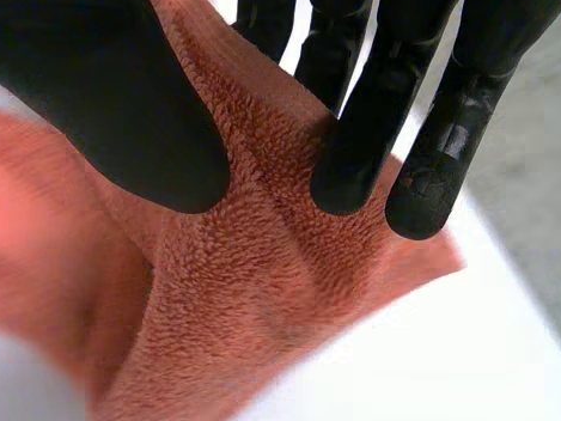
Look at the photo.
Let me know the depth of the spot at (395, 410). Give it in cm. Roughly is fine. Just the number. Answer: 39
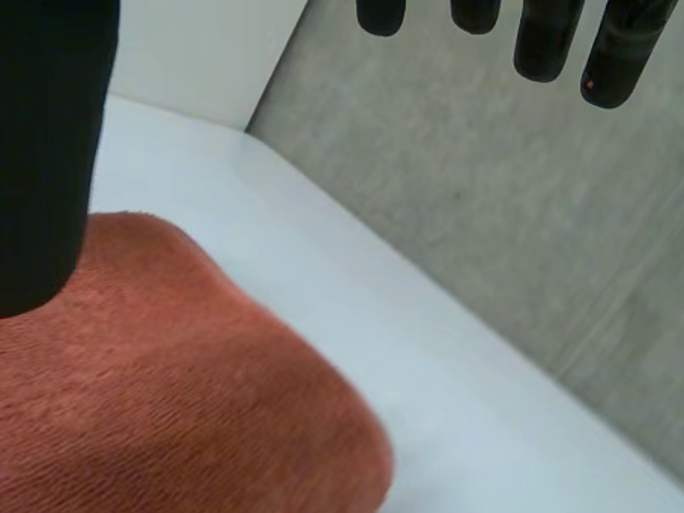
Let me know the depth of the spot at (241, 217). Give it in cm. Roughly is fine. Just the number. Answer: 57
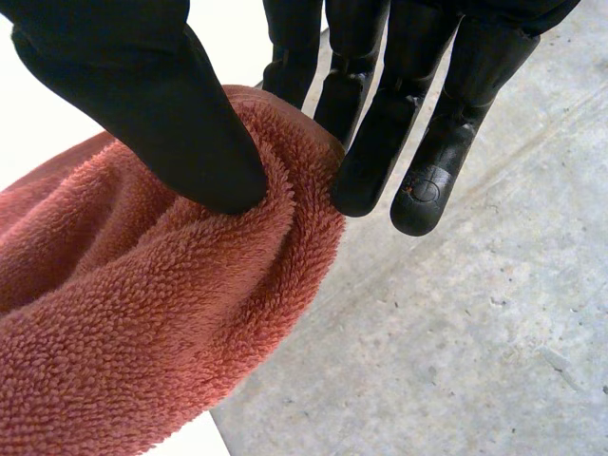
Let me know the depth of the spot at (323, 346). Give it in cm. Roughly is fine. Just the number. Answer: 72
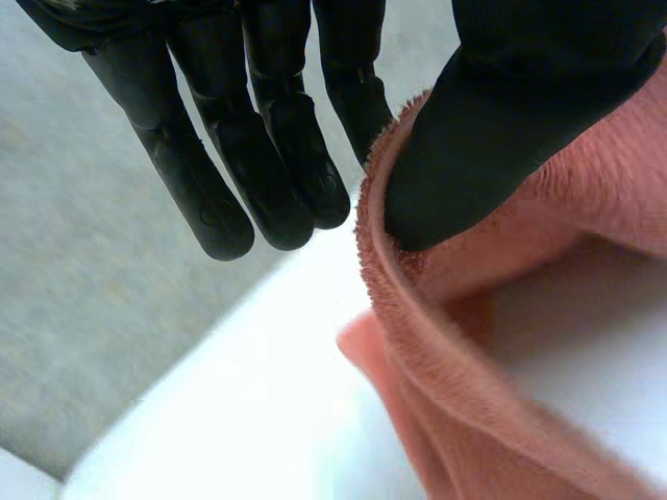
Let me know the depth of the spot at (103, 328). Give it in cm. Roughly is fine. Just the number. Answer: 63
